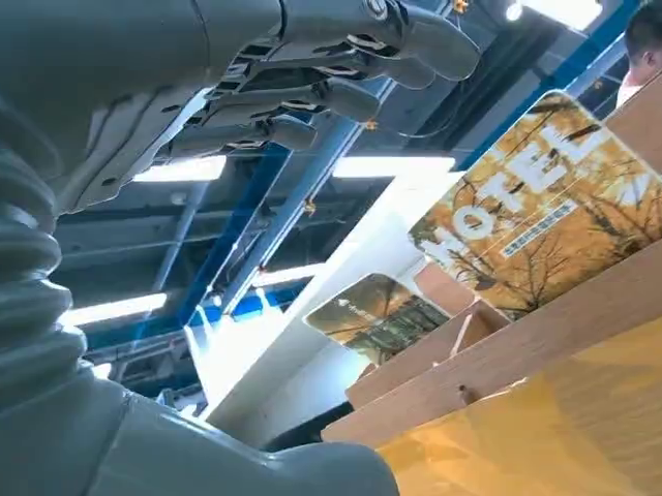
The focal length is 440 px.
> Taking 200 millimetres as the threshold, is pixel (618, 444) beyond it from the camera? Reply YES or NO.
NO.
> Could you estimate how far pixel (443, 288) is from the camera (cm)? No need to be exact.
Roughly 27 centimetres.
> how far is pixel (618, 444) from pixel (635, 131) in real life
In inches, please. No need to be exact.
About 6 inches apart.
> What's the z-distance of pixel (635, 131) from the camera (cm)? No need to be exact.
18 centimetres.
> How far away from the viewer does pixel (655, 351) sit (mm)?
I'd say 89 millimetres.
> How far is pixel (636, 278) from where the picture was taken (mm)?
Estimated at 91 millimetres.
